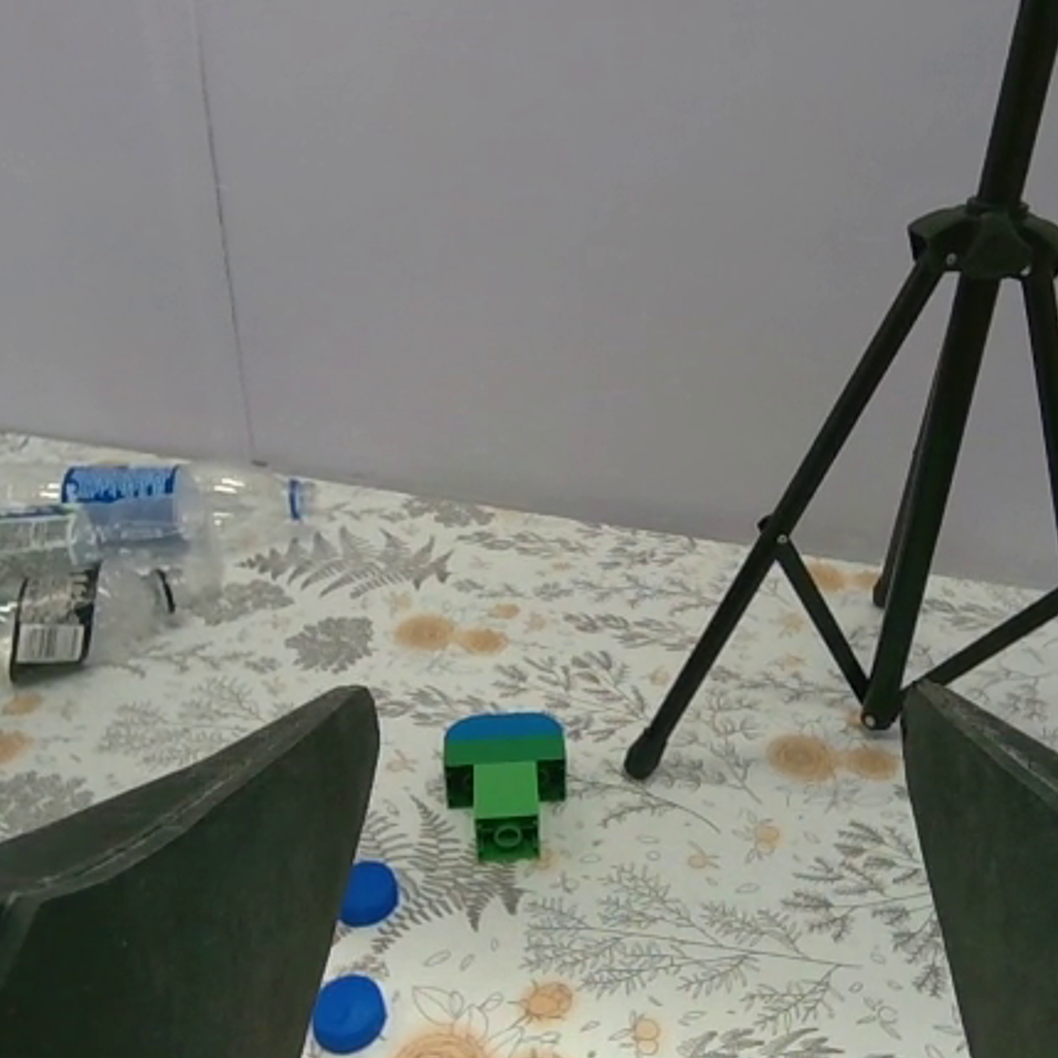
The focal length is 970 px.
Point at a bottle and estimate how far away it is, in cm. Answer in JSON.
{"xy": [139, 504], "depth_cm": 67.3}
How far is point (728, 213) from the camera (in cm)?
66.6
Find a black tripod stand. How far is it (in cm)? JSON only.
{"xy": [987, 240], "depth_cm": 39.6}
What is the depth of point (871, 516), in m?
0.759
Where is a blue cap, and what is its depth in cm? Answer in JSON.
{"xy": [346, 1017], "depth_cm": 39.9}
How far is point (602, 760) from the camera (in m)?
0.552
